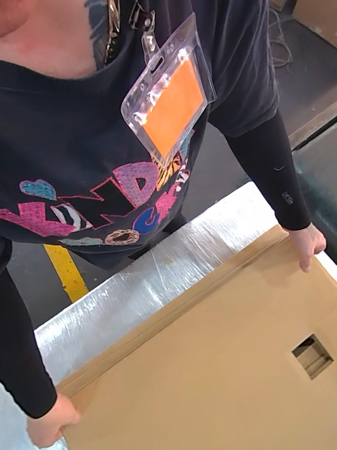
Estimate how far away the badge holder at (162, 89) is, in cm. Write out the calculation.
Endpoints: (194, 12), (153, 159)
True size: about 13.8 cm
Size in the image = sqrt((194 - 153)^2 + (159 - 12)^2) = 153 px
Focal length: about 220 px
Depth = focal length * true size / size in the image = 220 * 13.8 / 153 = 19.8 cm
